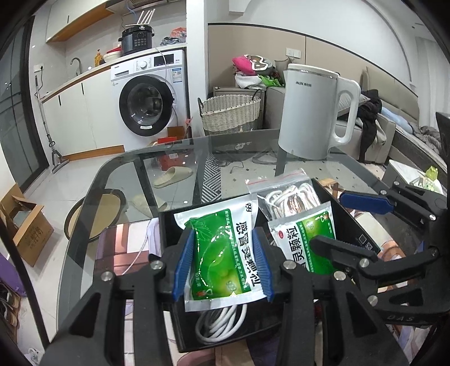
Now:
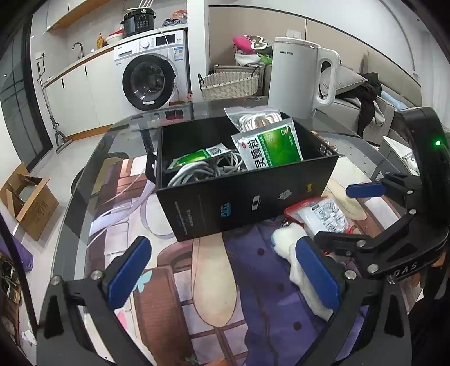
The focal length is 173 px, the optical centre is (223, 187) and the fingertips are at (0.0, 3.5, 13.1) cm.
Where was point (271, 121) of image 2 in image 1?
[305, 200]
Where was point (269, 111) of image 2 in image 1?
[300, 183]
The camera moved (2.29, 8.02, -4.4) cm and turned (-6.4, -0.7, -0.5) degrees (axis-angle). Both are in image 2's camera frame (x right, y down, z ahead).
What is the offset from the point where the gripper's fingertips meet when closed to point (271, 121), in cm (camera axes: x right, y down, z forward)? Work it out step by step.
Match in image 1: (305, 200)
Lens distortion: too large to triangulate
Depth by eye ≈ 20.5 cm
Right of the camera ≈ 6.1 cm
Down from the camera ≈ -8.4 cm
Offset = (right, down, depth) - fingertips = (6.1, -8.4, 20.5) - (0.0, 3.5, 13.1) = (6.1, -11.9, 7.4) cm
If I closed now, would that point be between the fingertips? no
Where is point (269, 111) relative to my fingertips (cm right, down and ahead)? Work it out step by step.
Match in image 1: (300, 183)
Lens distortion: too large to triangulate
Depth by eye ≈ 21.9 cm
Right of the camera ≈ 6.4 cm
Down from the camera ≈ -10.5 cm
Offset = (right, down, depth) - fingertips = (6.4, -10.5, 21.9) - (0.0, 3.5, 13.1) = (6.4, -14.0, 8.8) cm
If I closed now, would that point be between the fingertips? no
